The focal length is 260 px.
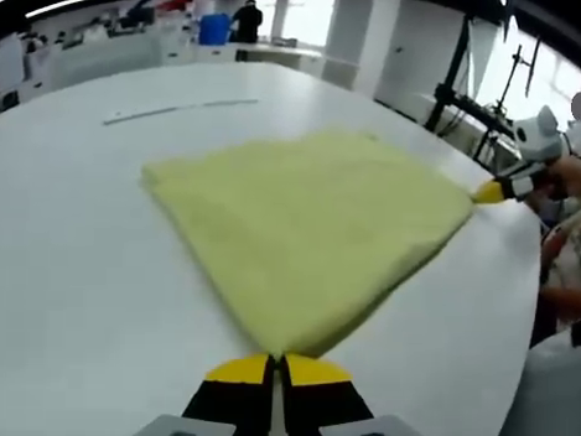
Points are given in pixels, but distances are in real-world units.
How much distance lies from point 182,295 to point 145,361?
0.049 meters

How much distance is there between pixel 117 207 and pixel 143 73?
73.1 cm

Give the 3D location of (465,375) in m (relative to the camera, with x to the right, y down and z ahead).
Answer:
(0.126, 0.105, 0.129)

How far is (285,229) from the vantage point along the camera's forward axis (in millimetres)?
200

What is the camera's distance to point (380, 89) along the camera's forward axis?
432.4cm

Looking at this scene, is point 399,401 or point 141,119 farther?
point 141,119

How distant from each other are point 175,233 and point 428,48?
194.71 inches

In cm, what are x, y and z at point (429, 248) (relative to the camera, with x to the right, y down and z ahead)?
(13.0, 2.5, 22.0)

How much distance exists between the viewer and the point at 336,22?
338.6cm

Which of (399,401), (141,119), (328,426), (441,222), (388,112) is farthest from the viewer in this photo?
(388,112)

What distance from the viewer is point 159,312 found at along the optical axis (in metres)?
0.136

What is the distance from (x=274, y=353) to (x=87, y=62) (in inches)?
47.65

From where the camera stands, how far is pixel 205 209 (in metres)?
0.199

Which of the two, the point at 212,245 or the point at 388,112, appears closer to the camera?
the point at 212,245

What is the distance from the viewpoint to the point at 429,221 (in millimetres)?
254

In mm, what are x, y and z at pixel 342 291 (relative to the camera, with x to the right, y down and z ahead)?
(34, 47, 164)

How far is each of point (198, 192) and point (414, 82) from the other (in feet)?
15.938

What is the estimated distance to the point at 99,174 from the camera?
229mm

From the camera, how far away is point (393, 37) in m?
3.667

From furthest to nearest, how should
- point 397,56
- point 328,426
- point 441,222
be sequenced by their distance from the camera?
point 397,56 > point 441,222 > point 328,426

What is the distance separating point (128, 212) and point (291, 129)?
10.63 inches

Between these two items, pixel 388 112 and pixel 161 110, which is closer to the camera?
pixel 161 110

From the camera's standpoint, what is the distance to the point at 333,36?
3.540 metres
